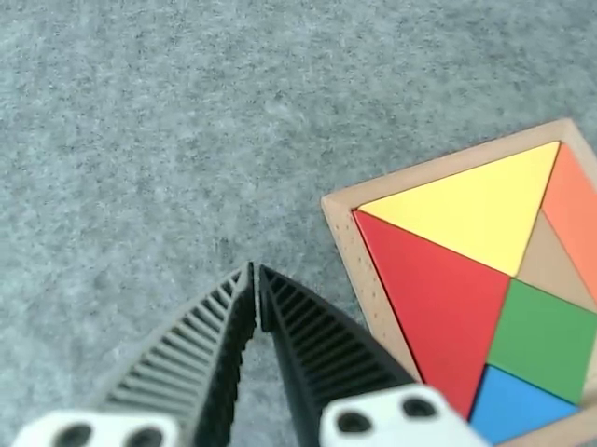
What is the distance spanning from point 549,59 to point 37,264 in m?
0.248

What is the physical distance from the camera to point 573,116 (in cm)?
19.7

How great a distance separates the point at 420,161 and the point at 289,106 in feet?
0.211

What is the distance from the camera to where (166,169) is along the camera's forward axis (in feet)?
0.610

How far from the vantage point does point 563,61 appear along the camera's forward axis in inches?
8.07

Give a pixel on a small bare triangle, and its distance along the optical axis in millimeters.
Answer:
[549,265], 172 millimeters

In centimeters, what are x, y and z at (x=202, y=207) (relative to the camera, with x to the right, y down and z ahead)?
(-3.7, -0.5, 18.1)

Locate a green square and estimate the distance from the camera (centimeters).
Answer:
(546, 340), 16.1 centimeters

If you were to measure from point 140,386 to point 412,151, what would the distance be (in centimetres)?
15.1

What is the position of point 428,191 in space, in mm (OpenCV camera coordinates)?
(59, -12, 180)

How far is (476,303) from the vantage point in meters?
0.165

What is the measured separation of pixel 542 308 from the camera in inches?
6.51

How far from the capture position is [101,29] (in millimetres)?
208

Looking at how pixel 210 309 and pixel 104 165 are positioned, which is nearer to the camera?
pixel 210 309

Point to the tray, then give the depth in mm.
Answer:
(340, 233), 173 mm

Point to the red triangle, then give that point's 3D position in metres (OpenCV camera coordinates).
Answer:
[428, 307], at (0.054, 0.034, 0.164)

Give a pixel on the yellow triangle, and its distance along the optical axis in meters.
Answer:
[467,209], 0.177 meters

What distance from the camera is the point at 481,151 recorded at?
0.186 m

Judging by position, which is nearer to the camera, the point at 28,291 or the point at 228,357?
the point at 228,357

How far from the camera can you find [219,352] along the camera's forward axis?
3.59 inches

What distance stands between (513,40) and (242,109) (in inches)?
5.37

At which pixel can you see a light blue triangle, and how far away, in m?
(517, 405), 0.154 m

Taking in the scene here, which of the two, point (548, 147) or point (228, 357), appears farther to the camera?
point (548, 147)
